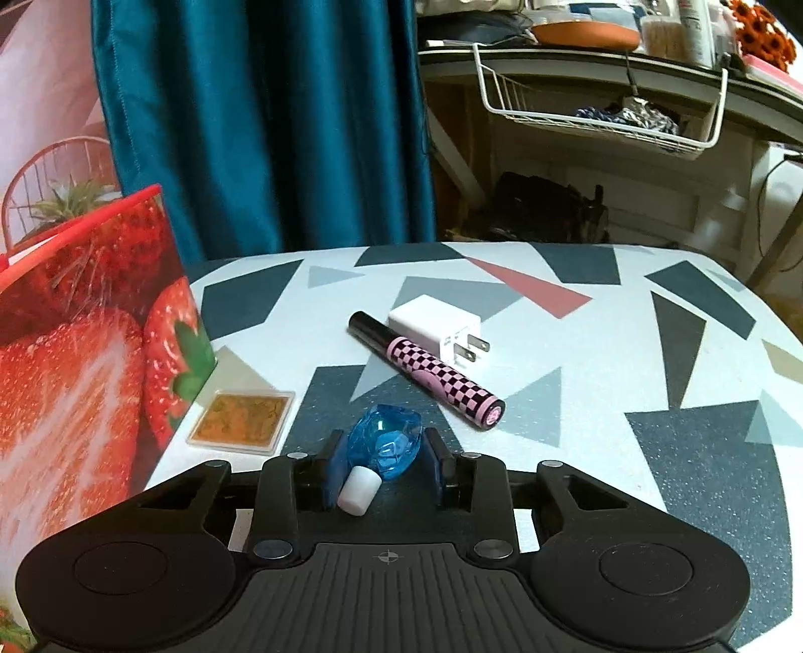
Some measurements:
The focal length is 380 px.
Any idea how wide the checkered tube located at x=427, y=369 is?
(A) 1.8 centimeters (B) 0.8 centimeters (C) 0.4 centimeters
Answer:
A
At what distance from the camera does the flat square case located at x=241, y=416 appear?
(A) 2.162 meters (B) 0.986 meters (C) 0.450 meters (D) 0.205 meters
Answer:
D
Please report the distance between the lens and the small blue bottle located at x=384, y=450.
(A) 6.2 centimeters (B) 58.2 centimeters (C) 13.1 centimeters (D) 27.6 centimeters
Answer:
C
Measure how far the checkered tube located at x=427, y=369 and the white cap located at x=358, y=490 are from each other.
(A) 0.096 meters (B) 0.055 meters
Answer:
A
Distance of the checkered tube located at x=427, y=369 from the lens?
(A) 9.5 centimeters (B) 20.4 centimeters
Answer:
B
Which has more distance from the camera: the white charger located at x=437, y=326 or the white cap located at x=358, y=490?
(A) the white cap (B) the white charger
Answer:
B
